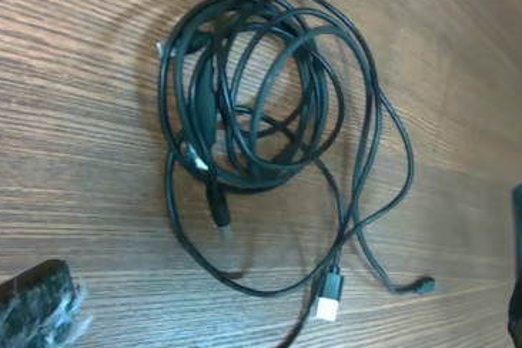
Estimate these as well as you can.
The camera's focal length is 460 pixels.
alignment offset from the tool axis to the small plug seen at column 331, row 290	2.2 cm right, then 16.0 cm down
